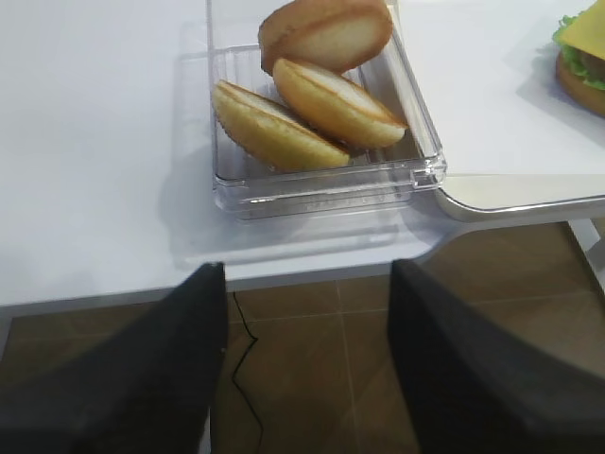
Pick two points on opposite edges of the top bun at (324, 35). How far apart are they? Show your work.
Physical span ~ 9.4 cm
Endpoints: (258, 37), (390, 35)
Span in pixels = sqrt((390 - 258)**2 + (37 - 35)**2) = 132 px
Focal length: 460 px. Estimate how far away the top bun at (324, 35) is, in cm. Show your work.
Distance = focal length * physical span / span in pixels = 460 * 9.4 / 132 = 32.8 cm
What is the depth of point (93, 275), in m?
0.283
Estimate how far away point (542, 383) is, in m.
0.064
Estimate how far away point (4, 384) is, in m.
1.051
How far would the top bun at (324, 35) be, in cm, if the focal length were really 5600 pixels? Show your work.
Distance = focal length * physical span / span in pixels = 5600 * 9.4 / 132 = 398.8 cm
